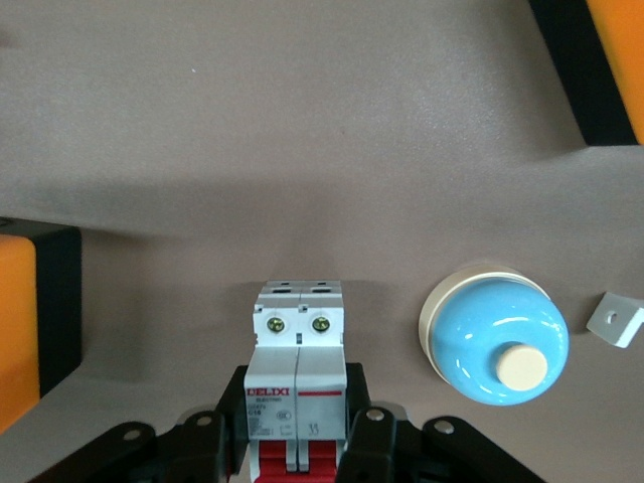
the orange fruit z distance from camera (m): not in this picture
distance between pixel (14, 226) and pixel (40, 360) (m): 0.061
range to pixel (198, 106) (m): 0.176
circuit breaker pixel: (298, 337)
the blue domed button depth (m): 0.160
